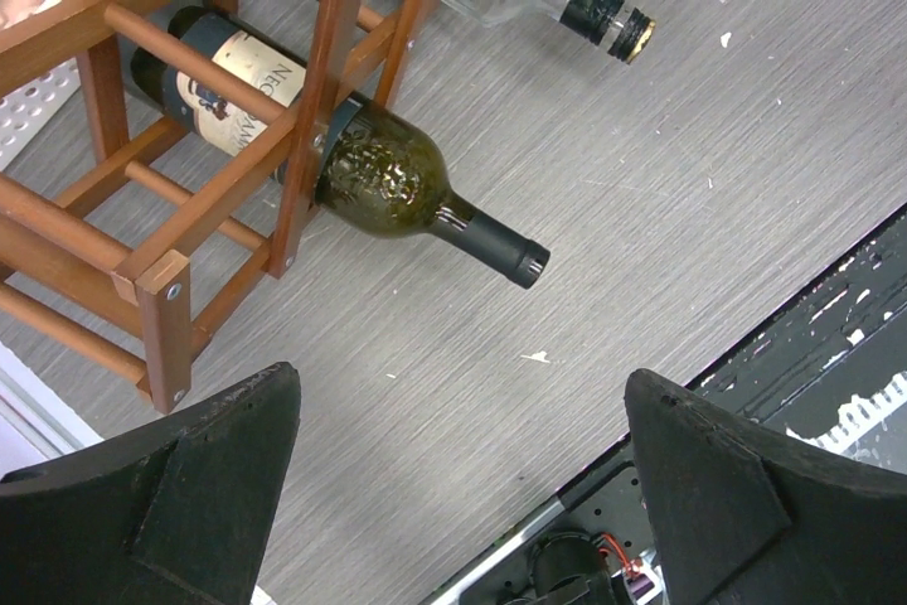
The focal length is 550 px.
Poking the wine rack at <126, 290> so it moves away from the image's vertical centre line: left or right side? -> right
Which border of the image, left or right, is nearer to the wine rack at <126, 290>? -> left
